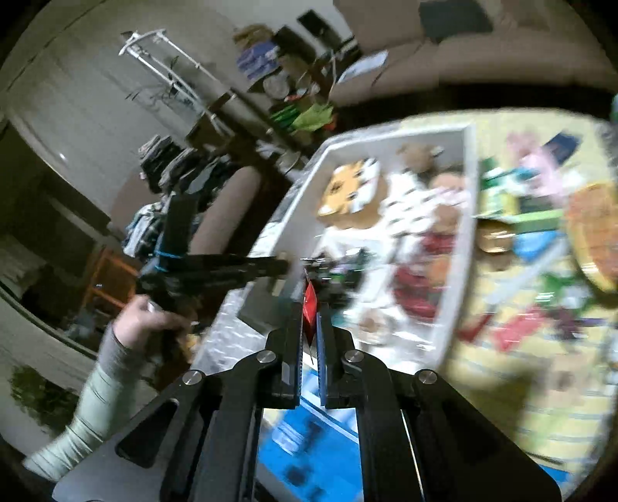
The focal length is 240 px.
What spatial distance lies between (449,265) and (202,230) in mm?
1036

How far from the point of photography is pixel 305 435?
0.779ft

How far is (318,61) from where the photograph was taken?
1038mm

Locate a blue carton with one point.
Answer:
(309, 460)

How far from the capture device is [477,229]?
0.24m

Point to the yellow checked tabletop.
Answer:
(514, 371)

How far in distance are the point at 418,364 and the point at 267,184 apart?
1100 mm

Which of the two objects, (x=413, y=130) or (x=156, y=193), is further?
(x=156, y=193)

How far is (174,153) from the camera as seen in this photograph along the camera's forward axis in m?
1.13

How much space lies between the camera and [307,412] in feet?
0.84

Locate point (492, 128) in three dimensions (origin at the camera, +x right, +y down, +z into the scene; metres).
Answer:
(0.386, -0.252, 0.335)

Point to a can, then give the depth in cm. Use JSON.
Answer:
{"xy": [493, 239], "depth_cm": 22.3}

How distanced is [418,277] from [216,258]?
0.898 ft

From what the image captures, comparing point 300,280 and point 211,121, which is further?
point 211,121

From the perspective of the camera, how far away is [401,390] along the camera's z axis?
64 millimetres

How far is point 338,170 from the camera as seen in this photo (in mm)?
492

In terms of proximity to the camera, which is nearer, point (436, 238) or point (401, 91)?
point (436, 238)

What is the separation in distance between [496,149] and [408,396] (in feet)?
1.55

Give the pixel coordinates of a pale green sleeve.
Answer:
[97,390]

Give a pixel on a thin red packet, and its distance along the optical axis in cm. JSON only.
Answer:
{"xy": [309, 305], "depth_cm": 12.1}

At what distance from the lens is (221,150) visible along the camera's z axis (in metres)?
1.12

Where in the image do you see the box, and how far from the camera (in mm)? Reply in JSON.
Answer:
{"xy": [462, 247], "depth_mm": 207}

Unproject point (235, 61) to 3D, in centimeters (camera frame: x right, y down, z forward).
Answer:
(-61.9, -162.1, 152.1)
